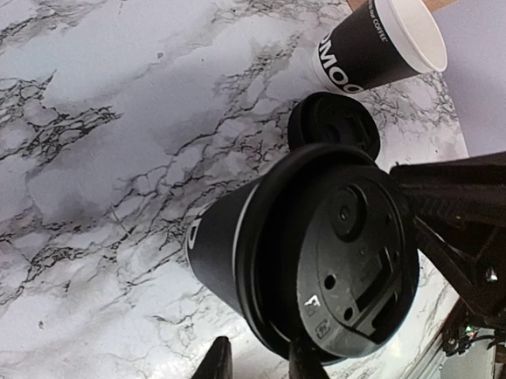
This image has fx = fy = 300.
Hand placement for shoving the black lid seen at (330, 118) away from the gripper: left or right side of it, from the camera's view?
Left.
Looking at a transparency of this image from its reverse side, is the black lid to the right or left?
Left.
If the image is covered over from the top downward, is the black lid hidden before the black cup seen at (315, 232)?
Yes.
